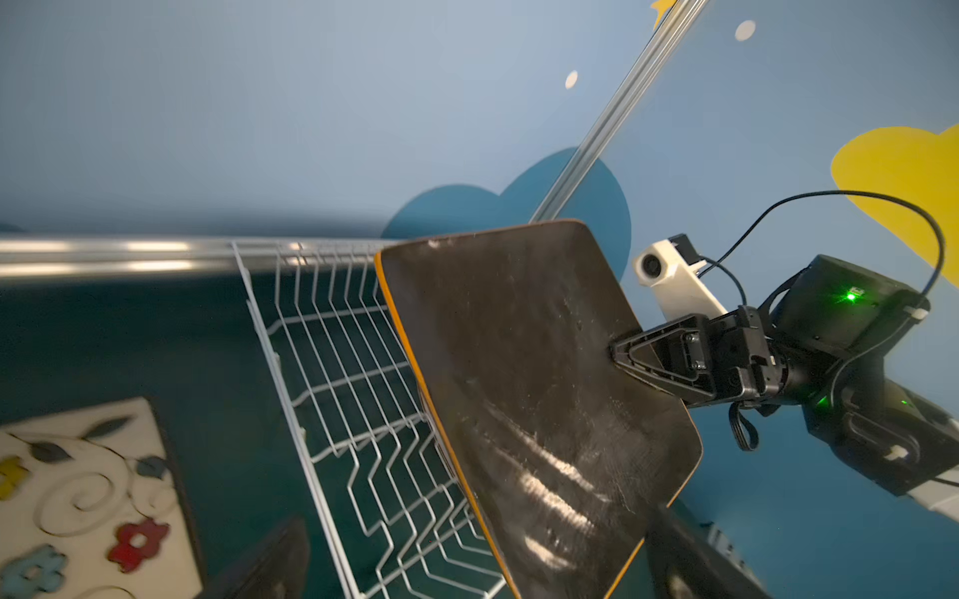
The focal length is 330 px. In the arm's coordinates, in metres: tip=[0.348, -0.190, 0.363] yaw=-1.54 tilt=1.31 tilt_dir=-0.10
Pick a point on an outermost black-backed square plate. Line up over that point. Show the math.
Outermost black-backed square plate: at (574, 448)
Where the gripper would land: below the image
Gap right in the image ≈ 0.099 m
Gap up in the image ≈ 0.071 m
Image right, in the arm's axes = (cos(yaw), sin(yaw)) = (cos(-1.54), sin(-1.54)) = (0.031, -1.000)
Image up, in the arm's axes = (-sin(yaw), cos(yaw)) = (1.000, 0.031)
Move = gap right * image right + gap up * image up = 0.099 * (0.031, -1.000) + 0.071 * (1.000, 0.031) = (0.074, -0.097) m
Target = tip + move = (0.348, -0.190) + (0.074, -0.097) = (0.422, -0.287) m
Distance to move = sqrt(0.074^2 + (-0.097)^2) = 0.122 m
Lined up to begin with (within 0.02 m)? 0.122 >= 0.02, so no
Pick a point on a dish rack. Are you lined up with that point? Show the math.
Dish rack: at (404, 535)
Where the gripper would land: below the image
Gap right in the image ≈ 0.085 m
Gap up in the image ≈ 0.102 m
Image right, in the arm's axes = (cos(yaw), sin(yaw)) = (cos(-1.54), sin(-1.54)) = (0.031, -1.000)
Image up, in the arm's axes = (-sin(yaw), cos(yaw)) = (1.000, 0.031)
Move = gap right * image right + gap up * image up = 0.085 * (0.031, -1.000) + 0.102 * (1.000, 0.031) = (0.105, -0.082) m
Target = tip + move = (0.348, -0.190) + (0.105, -0.082) = (0.453, -0.272) m
Distance to move = sqrt(0.105^2 + (-0.082)^2) = 0.133 m
Lined up (within 0.02 m)? 0.133 >= 0.02, so no
